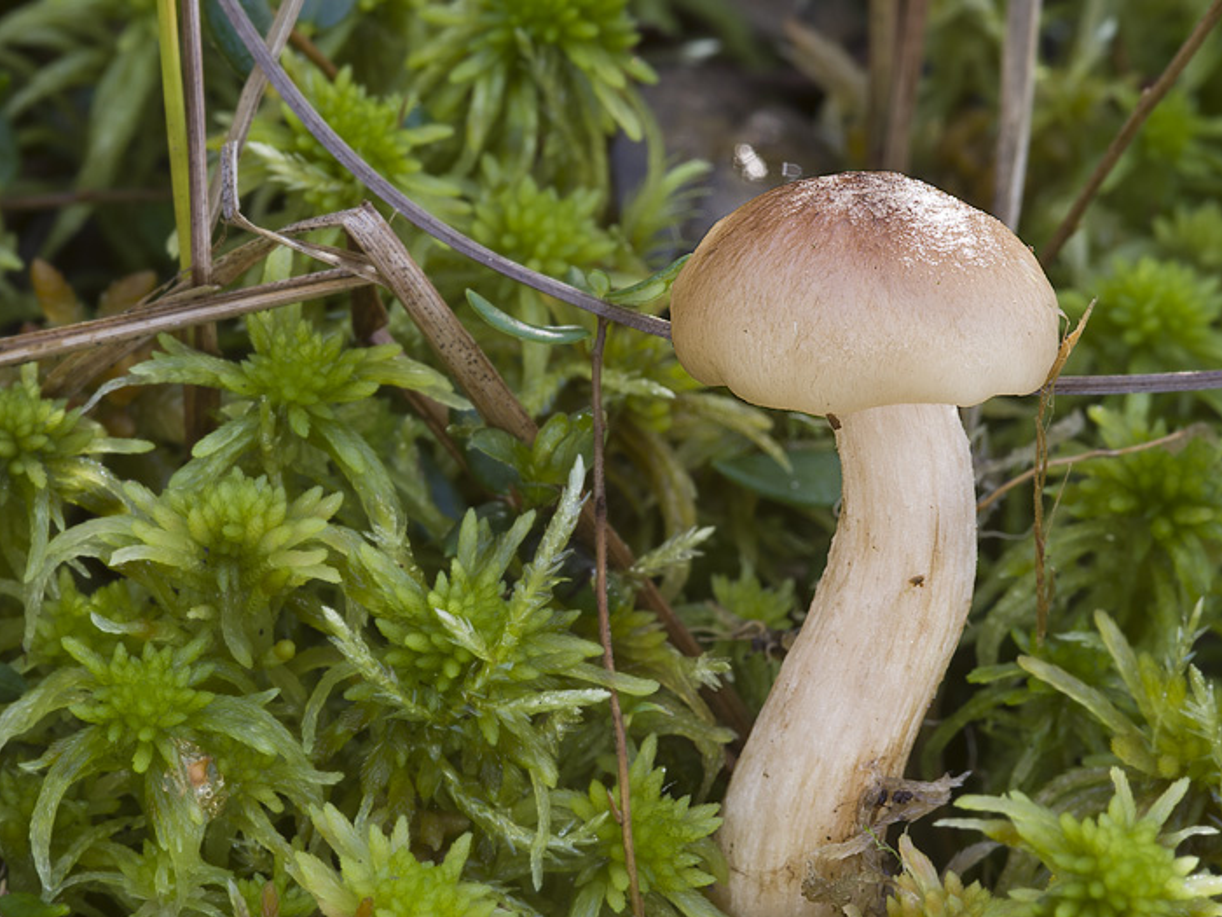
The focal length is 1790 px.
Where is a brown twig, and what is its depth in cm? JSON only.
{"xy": [1044, 475], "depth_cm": 18.5}
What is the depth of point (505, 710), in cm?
16.7
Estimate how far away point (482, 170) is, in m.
0.217
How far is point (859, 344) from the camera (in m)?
0.149
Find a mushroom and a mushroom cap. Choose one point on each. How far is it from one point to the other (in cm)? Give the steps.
Mushroom: at (906, 514), depth ≈ 16.5 cm
Mushroom cap: at (863, 301), depth ≈ 15.0 cm
Gap across the image ≈ 1.9 cm
Depth gap = 16.5 − 15.0 = 1.5 cm
Total distance = √(gap across the image² + depth gap²) = √(1.9² + 1.5²) = 2.4 cm
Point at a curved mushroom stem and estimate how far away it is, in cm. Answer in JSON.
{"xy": [856, 661], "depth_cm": 16.8}
